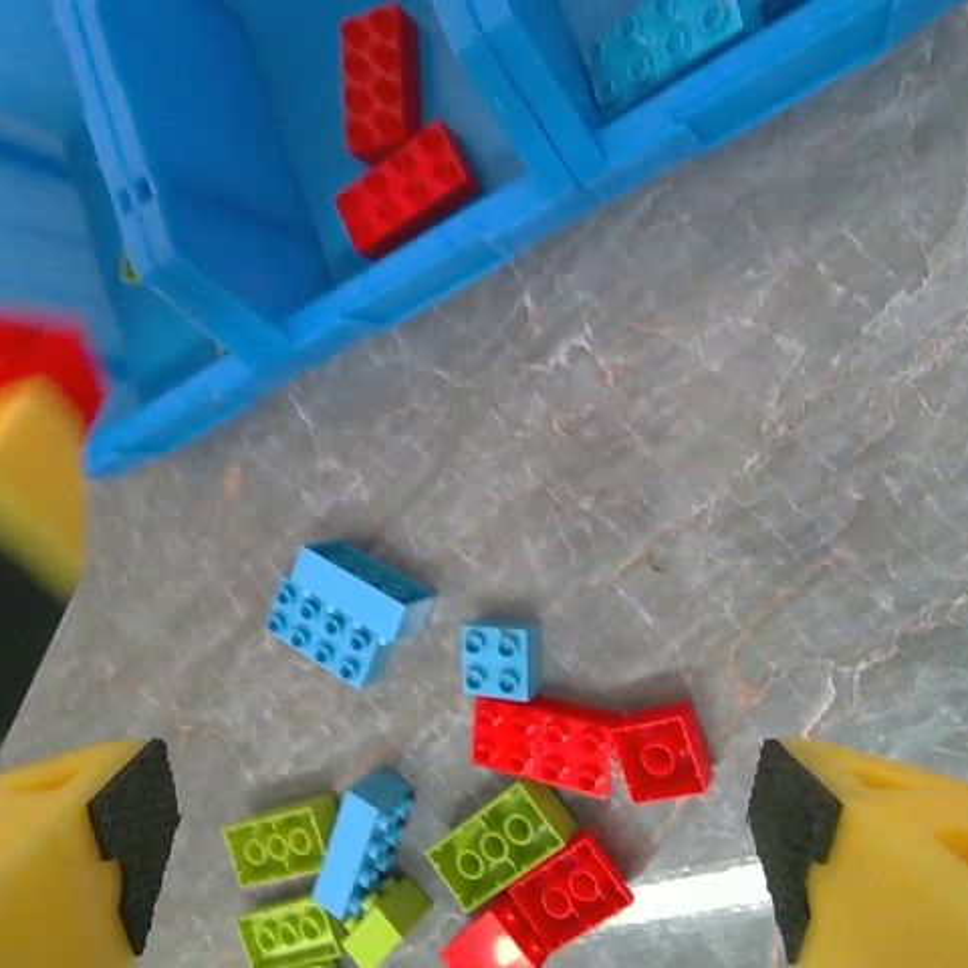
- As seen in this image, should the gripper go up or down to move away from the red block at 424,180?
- down
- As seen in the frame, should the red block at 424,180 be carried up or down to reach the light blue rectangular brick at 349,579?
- down
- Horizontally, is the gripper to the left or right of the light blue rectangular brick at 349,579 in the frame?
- right
